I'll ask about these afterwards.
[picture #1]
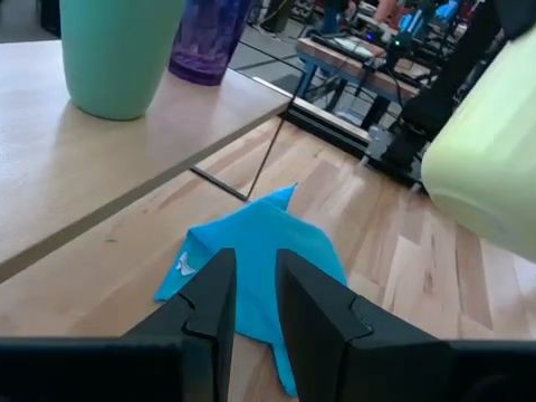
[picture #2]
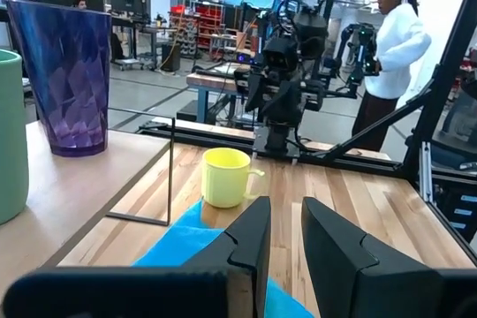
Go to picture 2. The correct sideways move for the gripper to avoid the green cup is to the right.
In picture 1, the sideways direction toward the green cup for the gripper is left.
